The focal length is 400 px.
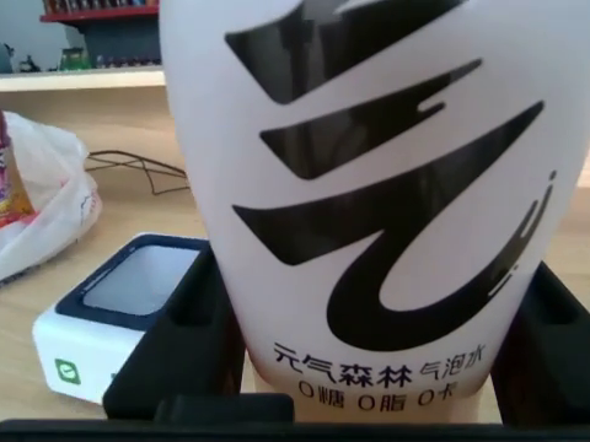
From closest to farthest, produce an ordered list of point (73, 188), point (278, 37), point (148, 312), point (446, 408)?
1. point (278, 37)
2. point (446, 408)
3. point (148, 312)
4. point (73, 188)

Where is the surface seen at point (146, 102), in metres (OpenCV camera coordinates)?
(-0.224, -0.181, 0.645)

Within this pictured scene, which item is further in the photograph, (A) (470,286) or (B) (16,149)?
(B) (16,149)

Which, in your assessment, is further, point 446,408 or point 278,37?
point 446,408

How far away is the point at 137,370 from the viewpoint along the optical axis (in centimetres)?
7.3

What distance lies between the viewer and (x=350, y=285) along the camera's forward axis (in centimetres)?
6.3

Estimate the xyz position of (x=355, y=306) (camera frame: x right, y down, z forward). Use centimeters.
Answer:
(1.0, 1.4, 6.5)

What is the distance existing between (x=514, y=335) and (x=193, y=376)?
0.207 ft

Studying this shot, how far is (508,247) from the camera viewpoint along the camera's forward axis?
61 millimetres

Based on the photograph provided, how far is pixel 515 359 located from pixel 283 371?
0.047m

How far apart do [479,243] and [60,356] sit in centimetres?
25.3

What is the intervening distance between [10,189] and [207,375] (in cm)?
45.0

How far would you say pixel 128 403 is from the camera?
0.067 meters

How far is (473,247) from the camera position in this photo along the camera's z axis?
5.9 cm

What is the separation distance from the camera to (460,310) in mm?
66

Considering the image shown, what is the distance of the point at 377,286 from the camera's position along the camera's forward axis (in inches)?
2.48

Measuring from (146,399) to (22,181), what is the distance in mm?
488

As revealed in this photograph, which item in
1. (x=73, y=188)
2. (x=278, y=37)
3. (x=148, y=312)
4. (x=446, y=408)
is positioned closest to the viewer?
(x=278, y=37)

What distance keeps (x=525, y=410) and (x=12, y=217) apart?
487mm

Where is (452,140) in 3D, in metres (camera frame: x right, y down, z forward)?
(0.020, -0.010, 0.050)

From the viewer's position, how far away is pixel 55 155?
50.2cm

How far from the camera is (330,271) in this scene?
6.3 centimetres

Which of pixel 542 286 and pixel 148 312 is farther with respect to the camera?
pixel 148 312
